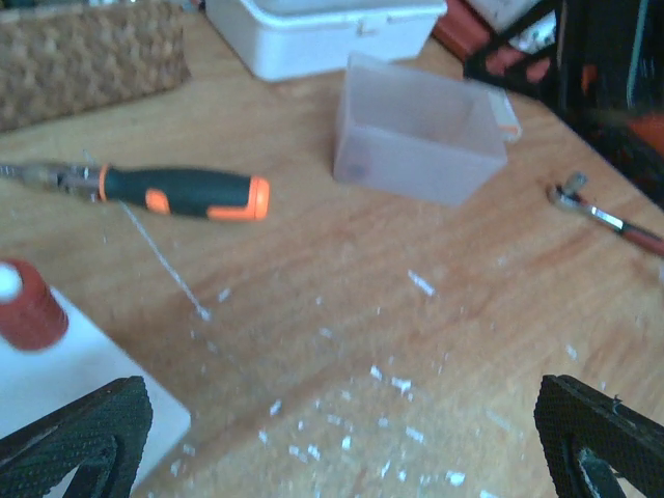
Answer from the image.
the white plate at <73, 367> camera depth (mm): 221
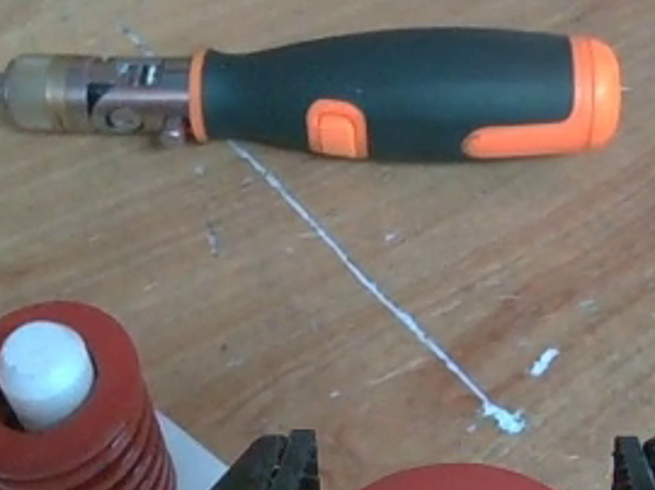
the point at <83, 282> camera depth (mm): 252
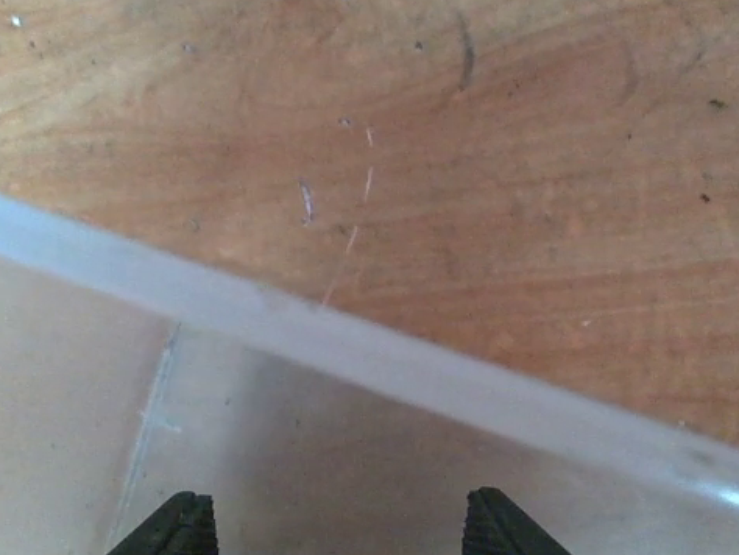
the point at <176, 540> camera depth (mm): 73
